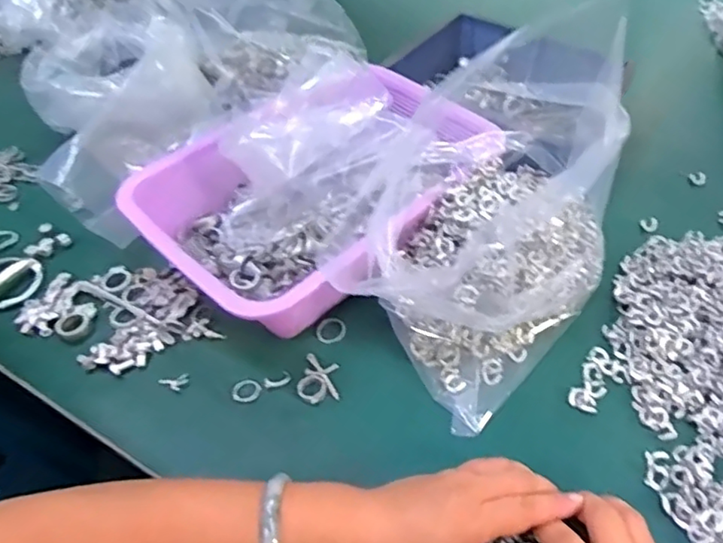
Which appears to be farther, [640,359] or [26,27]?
[26,27]

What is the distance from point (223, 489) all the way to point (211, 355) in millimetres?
172

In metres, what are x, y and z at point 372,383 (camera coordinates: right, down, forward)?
(0.012, 0.091, 0.482)

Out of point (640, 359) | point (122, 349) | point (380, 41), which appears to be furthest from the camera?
point (380, 41)

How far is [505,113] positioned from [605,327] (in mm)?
310

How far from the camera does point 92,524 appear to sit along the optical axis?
1.093 ft

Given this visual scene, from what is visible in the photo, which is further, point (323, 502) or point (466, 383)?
point (466, 383)

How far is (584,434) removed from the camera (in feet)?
1.398

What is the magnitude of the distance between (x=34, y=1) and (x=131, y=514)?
2.124ft

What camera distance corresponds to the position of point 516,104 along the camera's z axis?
67.6cm

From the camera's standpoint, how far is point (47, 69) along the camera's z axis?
0.698 meters

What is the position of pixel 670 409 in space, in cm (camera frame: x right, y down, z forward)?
(23.8, 10.6, 42.3)

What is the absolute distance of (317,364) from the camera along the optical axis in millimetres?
496

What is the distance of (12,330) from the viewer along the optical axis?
1.860 feet

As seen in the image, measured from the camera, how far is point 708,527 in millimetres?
355

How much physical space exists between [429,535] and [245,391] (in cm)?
20.5

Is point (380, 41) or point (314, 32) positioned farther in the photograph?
point (380, 41)

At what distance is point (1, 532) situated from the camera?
1.068ft

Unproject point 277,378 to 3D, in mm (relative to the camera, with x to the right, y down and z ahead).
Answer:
(-64, 87, 496)

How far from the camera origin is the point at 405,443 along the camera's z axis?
445 millimetres

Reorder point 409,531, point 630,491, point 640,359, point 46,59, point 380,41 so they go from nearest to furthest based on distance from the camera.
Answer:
point 409,531
point 630,491
point 640,359
point 46,59
point 380,41

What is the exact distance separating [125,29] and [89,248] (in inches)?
11.52
